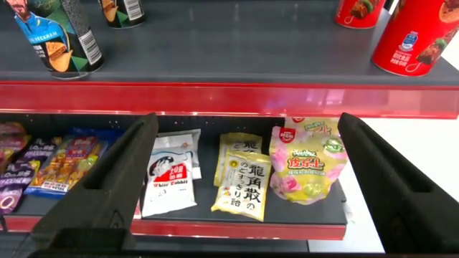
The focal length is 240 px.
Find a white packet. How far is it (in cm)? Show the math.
Pixel: (171, 183)
Endpoints: (168, 135), (169, 211)
Apparent size = √((169 − 168)² + (211 − 135)²) = 76 px
Actual size ≈ 22.4 cm
Distance = focal length × actual size ÷ apparent size = 240 × 22.4 ÷ 76 = 70.7 cm
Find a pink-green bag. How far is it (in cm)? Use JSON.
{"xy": [308, 160], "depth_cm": 57.3}
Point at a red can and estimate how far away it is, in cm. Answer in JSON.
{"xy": [416, 36], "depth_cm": 26.0}
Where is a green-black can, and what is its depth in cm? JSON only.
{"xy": [54, 36], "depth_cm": 25.5}
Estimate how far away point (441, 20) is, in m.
0.247
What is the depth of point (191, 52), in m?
0.334
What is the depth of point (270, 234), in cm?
63.4
